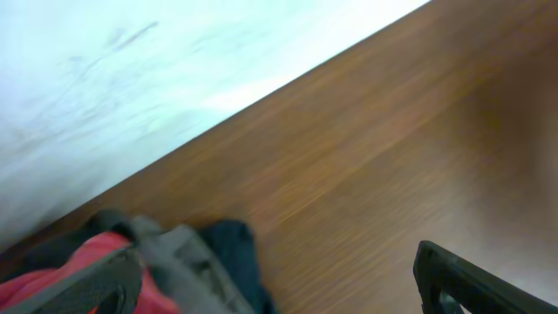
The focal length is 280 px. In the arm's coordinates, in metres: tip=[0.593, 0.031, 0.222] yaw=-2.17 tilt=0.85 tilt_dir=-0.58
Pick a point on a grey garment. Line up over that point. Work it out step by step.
Grey garment: at (186, 261)
Going straight down, the gripper lands at: (282, 268)
Gap right in the picture: about -0.083 m
Gap up in the picture: about 0.004 m
Picture right, in the arm's axes = (cos(yaw), sin(yaw)) = (cos(-2.17), sin(-2.17)) = (-0.564, -0.826)
Picture up, in the arm's axes = (-sin(yaw), cos(yaw)) = (0.826, -0.564)
Move = gap right * picture right + gap up * picture up = -0.083 * (-0.564, -0.826) + 0.004 * (0.826, -0.564) = (0.050, 0.066) m
New position = tip + move = (0.593, 0.031) + (0.050, 0.066) = (0.643, 0.097) m
Length of the move = sqrt(0.050^2 + 0.066^2) = 0.083 m
Lined up before moving (within 0.02 m)? 0.083 >= 0.02, so no
